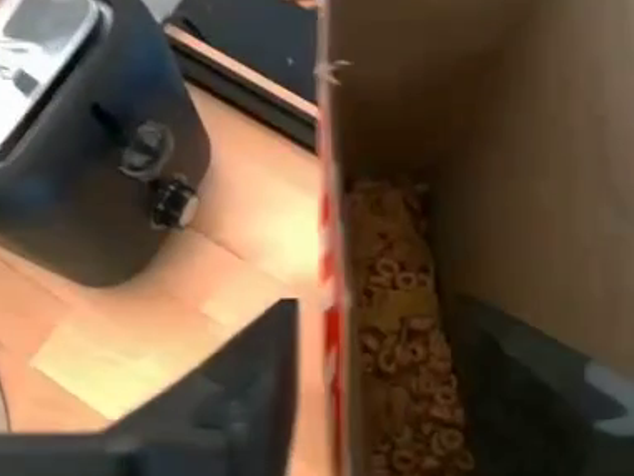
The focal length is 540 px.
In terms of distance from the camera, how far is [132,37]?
0.829 ft

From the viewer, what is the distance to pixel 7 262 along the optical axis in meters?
0.396

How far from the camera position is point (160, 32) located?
0.895 ft

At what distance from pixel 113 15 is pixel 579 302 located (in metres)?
0.229

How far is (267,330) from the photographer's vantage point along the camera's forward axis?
8.9cm

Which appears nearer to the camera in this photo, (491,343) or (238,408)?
(238,408)

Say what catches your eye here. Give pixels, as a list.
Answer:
- cereal box [451,323]

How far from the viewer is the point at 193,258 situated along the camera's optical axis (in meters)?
0.402

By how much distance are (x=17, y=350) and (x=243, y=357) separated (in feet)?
1.203

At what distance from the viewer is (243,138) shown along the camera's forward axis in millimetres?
430

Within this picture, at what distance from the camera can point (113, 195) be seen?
0.286 meters

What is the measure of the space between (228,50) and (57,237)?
239 mm

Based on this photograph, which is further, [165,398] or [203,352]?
[203,352]

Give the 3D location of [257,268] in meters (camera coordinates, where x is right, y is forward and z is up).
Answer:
(-0.044, 0.402, -0.023)

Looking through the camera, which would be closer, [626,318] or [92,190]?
[626,318]

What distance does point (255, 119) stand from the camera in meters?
0.431

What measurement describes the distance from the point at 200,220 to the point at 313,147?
10.3 centimetres

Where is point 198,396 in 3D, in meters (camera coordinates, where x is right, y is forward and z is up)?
(-0.014, 0.066, -0.019)
